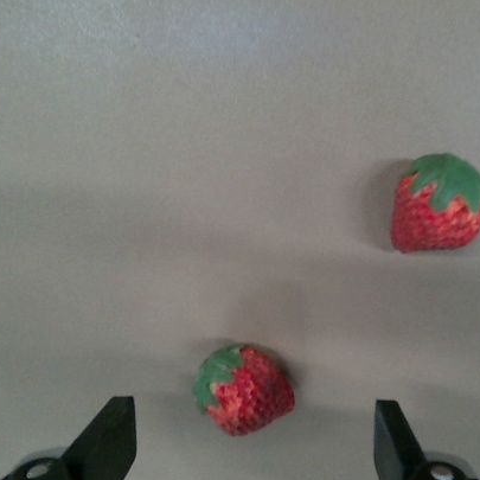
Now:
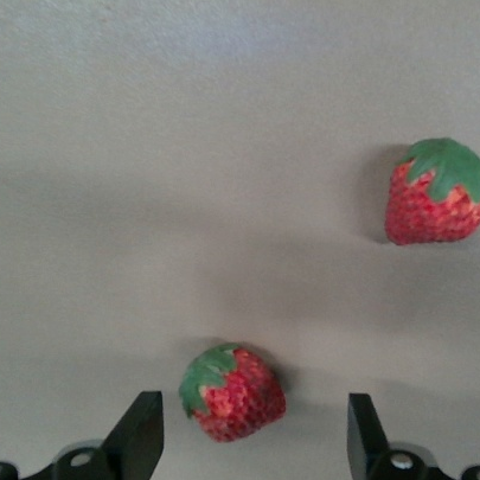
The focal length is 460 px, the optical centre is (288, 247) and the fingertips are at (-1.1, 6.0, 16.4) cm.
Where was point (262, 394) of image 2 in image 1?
[269, 387]
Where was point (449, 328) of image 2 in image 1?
[452, 332]
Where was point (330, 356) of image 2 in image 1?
[337, 354]
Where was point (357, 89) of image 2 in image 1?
[364, 108]
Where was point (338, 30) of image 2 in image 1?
[347, 54]
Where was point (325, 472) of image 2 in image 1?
[336, 467]
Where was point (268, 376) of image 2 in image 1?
[274, 371]
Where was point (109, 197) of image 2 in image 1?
[133, 207]
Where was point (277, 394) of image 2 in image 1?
[285, 387]
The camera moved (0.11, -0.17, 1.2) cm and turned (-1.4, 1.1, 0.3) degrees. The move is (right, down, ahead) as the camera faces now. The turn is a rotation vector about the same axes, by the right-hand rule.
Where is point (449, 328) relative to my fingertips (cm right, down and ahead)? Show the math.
Match in image 1: (452, 332)
Lens distortion: small
Corrected for the turn = (452, 332) rotated by (1.4, -1.1, -0.3) degrees = (442, 319)
Parallax in y = 319 − 328 = -9 px, too small to triangulate
Depth by eye ≈ 16.9 cm
Right of the camera = (x − centre x) × depth / focal length = (449 − 288) × 16.9 / 460 = 5.9 cm
Down from the camera = (y − centre y) × depth / focal length = (328 − 247) × 16.9 / 460 = 3.0 cm
Offset = (right, down, depth) − fingertips = (5.9, 3.0, 16.9) − (-1.1, 6.0, 16.4) = (7.0, -3.0, 0.5) cm
Is that point where the fingertips would close? no
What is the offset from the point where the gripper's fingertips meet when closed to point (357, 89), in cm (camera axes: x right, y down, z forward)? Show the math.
Match in image 1: (364, 108)
Lens distortion: small
Corrected for the turn = (364, 108) rotated by (1.4, -1.1, -0.3) degrees = (355, 96)
Parallax in y = 96 − 89 = 7 px, too small to triangulate
Depth by eye ≈ 15.0 cm
Right of the camera = (x − centre x) × depth / focal length = (357 − 288) × 15.0 / 460 = 2.2 cm
Down from the camera = (y − centre y) × depth / focal length = (89 − 247) × 15.0 / 460 = -5.2 cm
Offset = (right, down, depth) − fingertips = (2.2, -5.2, 15.0) − (-1.1, 6.0, 16.4) = (3.3, -11.2, -1.4) cm
Is that point where the fingertips would close? no
